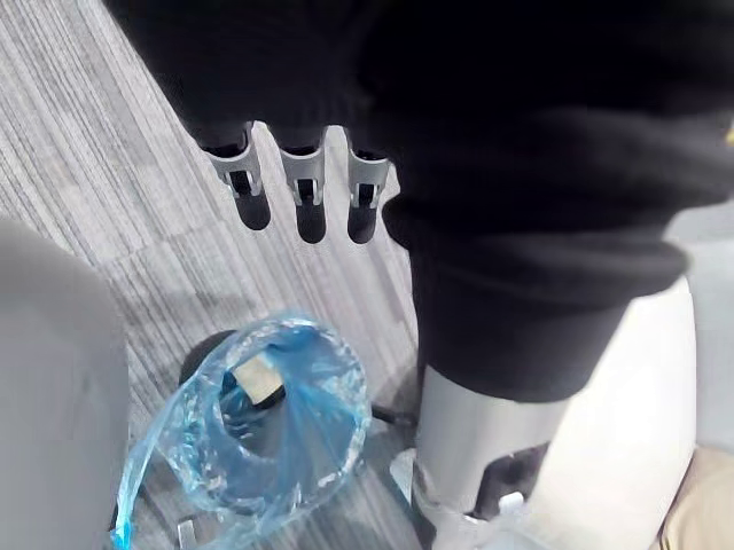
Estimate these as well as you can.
The tan scrap seen at (254, 377) is at a depth of fifty-seven centimetres.
The blue bag seen at (301, 441) is at a depth of forty-eight centimetres.
The point at (368, 304) is at a depth of seventy-nine centimetres.
The point at (91, 453) is at a depth of thirteen centimetres.
The point at (445, 352) is at a depth of six centimetres.
The point at (239, 489) is at a depth of thirty-nine centimetres.
